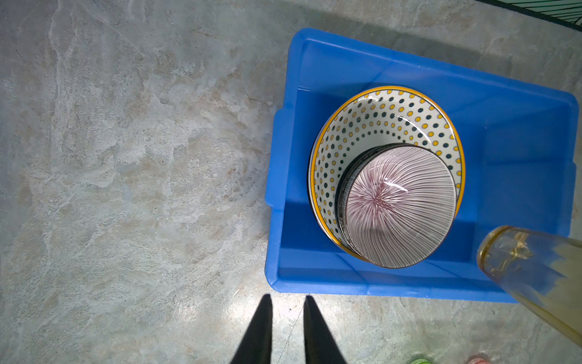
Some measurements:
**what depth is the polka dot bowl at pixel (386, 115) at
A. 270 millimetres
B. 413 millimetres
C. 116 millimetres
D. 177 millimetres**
A. 270 millimetres

